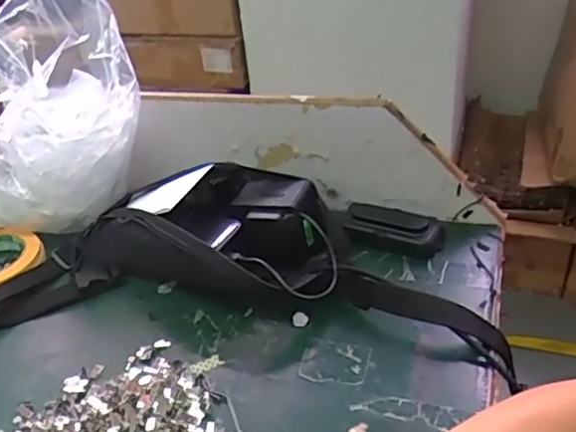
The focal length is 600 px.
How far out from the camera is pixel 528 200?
1.633 meters

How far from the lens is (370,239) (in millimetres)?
622

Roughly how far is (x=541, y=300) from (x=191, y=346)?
4.513 feet

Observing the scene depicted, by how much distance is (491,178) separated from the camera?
5.568 ft

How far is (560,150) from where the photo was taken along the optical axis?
1.412m

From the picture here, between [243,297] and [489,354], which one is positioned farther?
[243,297]

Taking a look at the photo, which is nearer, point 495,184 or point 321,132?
point 321,132

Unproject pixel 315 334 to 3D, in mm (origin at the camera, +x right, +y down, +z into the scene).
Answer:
(25, 106, 533)

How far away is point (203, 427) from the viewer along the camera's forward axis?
456 millimetres

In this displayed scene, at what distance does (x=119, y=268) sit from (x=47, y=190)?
0.381ft

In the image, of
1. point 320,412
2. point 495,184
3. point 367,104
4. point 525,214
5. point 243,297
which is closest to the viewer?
point 320,412

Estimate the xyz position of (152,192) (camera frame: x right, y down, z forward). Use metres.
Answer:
(-0.138, -0.024, 0.611)

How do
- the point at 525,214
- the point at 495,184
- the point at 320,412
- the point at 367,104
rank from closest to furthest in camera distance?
1. the point at 320,412
2. the point at 367,104
3. the point at 525,214
4. the point at 495,184

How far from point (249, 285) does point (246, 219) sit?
7.5 centimetres

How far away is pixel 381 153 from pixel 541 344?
1091mm

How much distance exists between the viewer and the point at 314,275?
551mm

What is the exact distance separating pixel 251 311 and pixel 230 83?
111.9 centimetres

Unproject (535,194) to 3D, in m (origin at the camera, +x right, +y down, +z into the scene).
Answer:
(0.664, -0.057, 1.599)

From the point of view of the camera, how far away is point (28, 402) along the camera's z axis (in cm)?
49.1

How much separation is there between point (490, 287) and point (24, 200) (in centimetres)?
48.3

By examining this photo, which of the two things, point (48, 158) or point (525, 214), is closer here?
point (48, 158)

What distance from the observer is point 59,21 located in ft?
2.064

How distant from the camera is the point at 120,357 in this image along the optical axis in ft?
1.763
